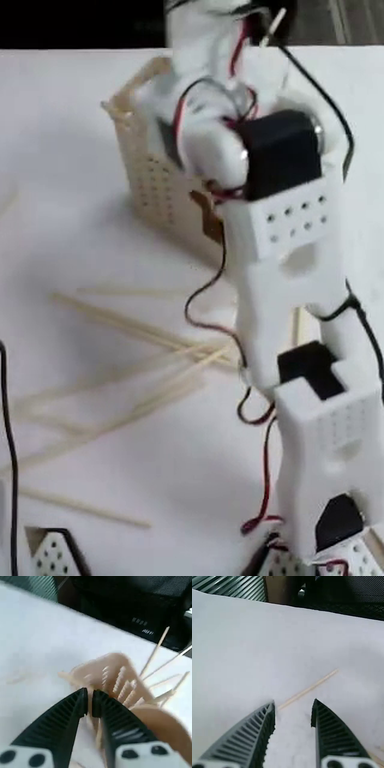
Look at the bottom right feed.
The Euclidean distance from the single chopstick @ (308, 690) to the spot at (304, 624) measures 15.9 cm.
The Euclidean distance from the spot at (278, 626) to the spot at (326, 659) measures 12.2 cm.
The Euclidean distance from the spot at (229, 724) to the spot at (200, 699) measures 5.8 cm.
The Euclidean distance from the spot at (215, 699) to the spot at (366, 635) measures 28.1 cm.
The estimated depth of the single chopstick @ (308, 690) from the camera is 25.9 cm.
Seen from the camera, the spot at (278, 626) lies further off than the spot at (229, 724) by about 13.3 cm.
